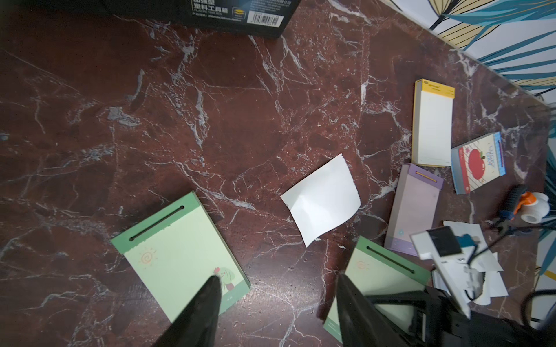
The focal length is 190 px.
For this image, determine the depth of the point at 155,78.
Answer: Approx. 23.2 centimeters
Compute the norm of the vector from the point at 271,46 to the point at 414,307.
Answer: Approx. 37.0 centimeters
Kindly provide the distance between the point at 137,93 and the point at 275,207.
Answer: Approx. 21.6 centimeters
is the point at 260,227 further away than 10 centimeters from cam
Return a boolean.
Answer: True
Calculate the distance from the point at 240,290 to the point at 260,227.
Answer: Approx. 7.8 centimeters
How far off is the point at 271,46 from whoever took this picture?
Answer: Approx. 27.9 centimeters
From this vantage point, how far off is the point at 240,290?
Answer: Approx. 25.0 centimeters
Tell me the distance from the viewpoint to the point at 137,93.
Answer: Approx. 22.6 centimeters
